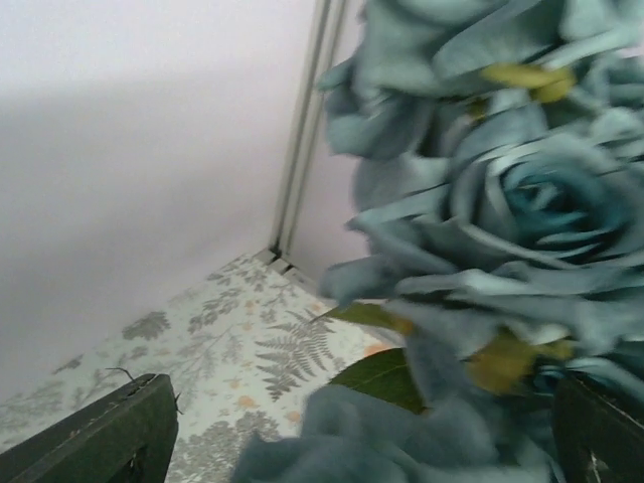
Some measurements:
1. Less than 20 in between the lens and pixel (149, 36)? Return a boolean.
true
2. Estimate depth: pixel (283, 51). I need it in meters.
0.529 m
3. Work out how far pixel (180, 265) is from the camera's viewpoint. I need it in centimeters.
58.8 cm
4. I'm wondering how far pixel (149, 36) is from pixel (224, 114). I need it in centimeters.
13.5 cm
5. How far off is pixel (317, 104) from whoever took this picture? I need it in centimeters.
60.0 cm
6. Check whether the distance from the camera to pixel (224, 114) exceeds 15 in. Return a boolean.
true
